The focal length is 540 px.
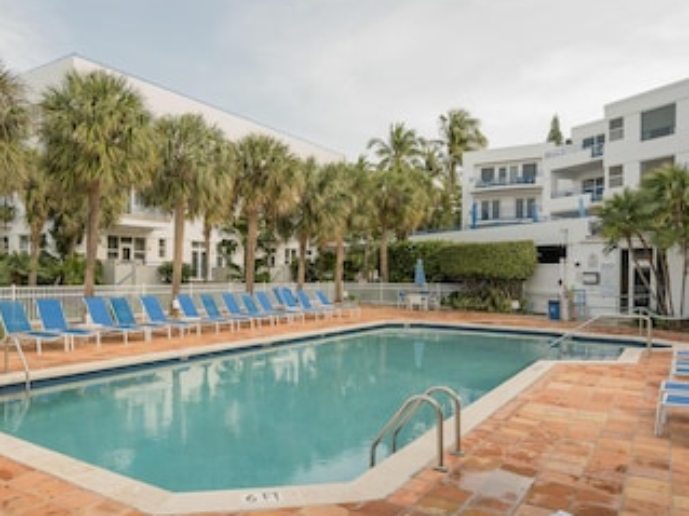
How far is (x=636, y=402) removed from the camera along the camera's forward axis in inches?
307

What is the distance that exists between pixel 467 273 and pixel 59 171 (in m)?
17.7

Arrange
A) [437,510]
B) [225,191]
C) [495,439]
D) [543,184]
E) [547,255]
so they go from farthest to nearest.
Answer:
[543,184], [547,255], [225,191], [495,439], [437,510]

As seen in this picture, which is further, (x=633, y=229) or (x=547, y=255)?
(x=547, y=255)

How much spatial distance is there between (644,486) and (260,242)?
1092 inches

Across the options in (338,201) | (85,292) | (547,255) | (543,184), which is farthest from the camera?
(543,184)

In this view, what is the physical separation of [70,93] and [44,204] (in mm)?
6311

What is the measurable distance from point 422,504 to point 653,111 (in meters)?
31.1

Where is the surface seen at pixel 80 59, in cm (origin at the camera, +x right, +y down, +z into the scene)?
(-1248, -935, 2407)

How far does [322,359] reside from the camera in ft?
42.3

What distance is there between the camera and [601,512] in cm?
412

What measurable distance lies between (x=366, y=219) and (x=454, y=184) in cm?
2174

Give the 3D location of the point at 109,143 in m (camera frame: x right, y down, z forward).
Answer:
(-6.28, -3.03, 13.57)

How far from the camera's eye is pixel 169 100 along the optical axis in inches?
1131

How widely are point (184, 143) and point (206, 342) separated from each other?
722 centimetres

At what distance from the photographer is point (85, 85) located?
1378 centimetres

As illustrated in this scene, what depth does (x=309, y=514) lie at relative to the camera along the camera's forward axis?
374cm

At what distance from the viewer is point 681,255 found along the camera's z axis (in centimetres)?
1924

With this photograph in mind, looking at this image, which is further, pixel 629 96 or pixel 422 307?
pixel 629 96

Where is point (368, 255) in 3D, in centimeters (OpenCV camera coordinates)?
(102, -8, 3035)

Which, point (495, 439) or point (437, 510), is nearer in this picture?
point (437, 510)

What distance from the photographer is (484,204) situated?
43.0 m

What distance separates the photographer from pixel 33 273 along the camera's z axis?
18.8 meters
